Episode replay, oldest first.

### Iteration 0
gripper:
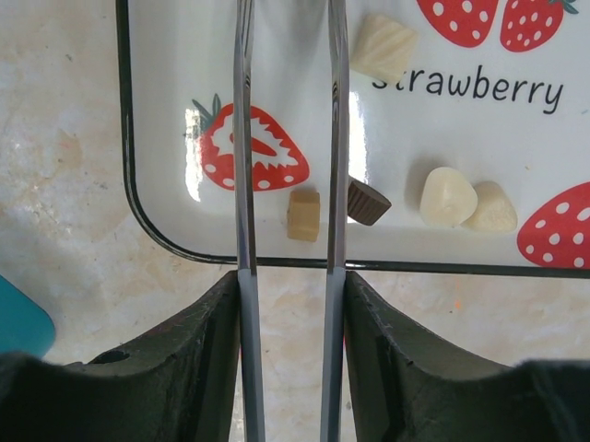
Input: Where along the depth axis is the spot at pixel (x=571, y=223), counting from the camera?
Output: 24.2 cm
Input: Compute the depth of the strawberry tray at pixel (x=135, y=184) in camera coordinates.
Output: 20.2 cm
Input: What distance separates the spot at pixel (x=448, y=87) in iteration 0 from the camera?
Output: 21.1 cm
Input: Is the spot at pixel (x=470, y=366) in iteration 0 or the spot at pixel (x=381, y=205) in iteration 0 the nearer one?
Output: The spot at pixel (x=470, y=366) in iteration 0

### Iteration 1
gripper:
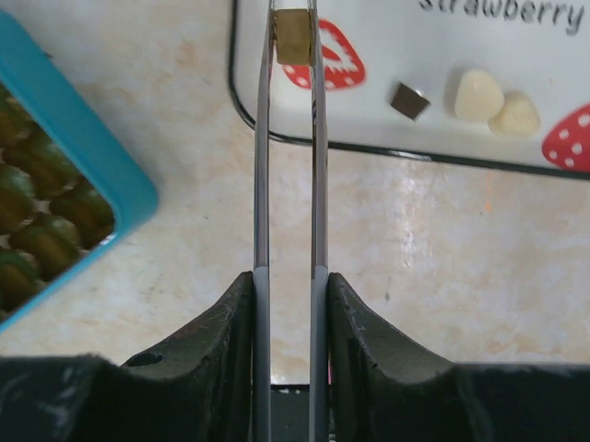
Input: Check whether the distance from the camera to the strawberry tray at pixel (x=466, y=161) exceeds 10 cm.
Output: Yes
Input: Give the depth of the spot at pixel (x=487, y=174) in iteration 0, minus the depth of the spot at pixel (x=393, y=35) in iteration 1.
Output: -4.0 cm
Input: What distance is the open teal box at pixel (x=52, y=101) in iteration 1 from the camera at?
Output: 26.0 cm
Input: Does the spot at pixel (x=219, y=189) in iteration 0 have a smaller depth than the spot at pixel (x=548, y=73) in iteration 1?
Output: Yes
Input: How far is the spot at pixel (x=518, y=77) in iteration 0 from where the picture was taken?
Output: 21.2 cm
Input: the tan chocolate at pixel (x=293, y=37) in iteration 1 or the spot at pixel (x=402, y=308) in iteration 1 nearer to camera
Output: The tan chocolate at pixel (x=293, y=37) in iteration 1
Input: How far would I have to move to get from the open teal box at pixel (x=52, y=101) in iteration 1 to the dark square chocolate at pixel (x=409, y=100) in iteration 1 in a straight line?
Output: 23.4 cm
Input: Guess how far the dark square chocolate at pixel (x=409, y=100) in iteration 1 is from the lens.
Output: 26.5 cm
